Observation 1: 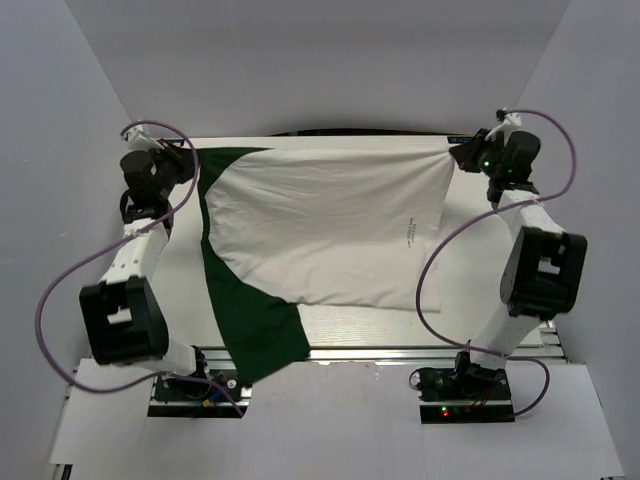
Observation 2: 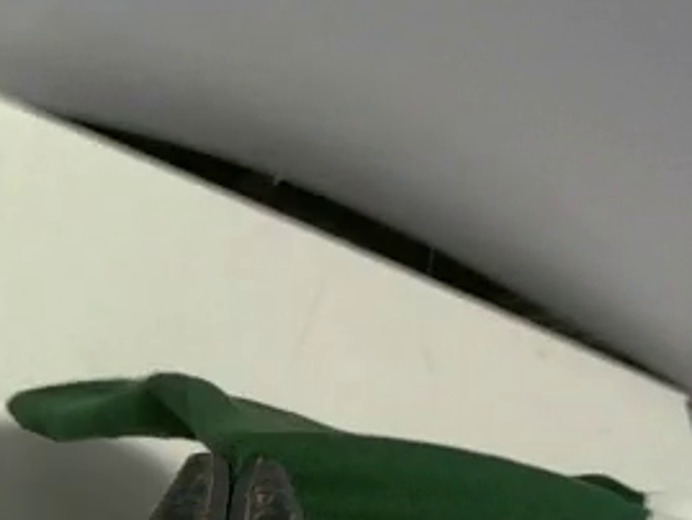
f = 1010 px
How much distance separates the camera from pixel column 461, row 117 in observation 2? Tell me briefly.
Approximately 62.6 cm.
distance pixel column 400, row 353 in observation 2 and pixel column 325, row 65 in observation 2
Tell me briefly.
Close to 18.2 cm.
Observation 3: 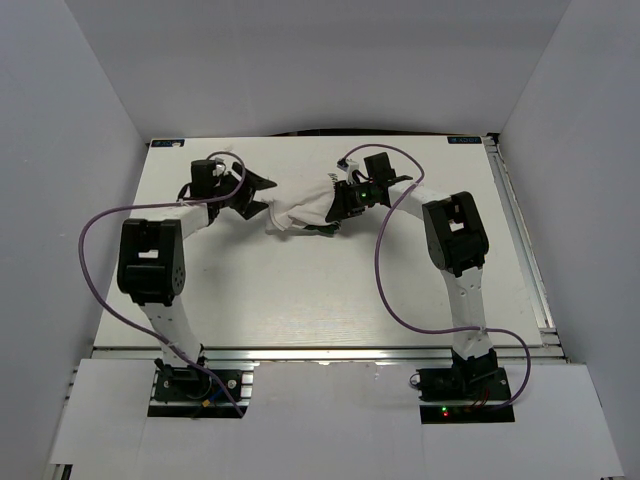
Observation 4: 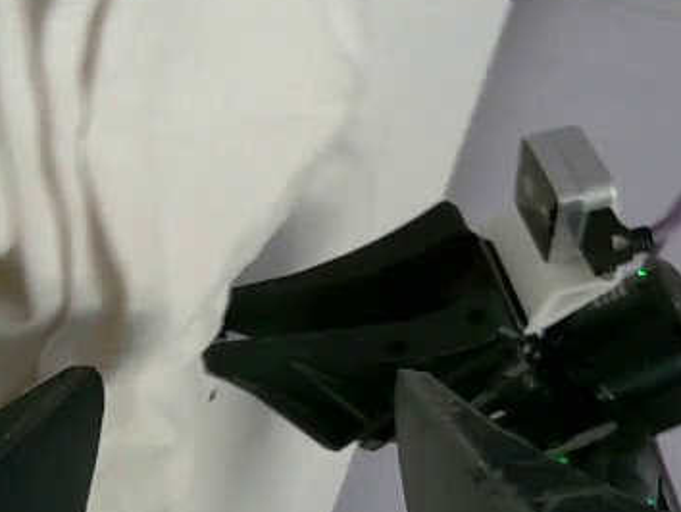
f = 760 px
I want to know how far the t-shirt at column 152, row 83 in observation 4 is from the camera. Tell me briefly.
Approximately 16.2 cm.
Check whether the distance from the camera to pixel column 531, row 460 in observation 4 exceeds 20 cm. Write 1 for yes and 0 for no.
0
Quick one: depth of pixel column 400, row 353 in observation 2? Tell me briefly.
It's 63.6 cm away.
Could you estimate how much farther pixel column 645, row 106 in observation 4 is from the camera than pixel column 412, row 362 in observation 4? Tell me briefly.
Depth difference is 50.8 cm.
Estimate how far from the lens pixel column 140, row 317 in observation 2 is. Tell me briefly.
50.2 cm from the camera.
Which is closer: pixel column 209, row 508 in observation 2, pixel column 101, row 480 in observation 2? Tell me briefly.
Pixel column 209, row 508 in observation 2 is closer to the camera.
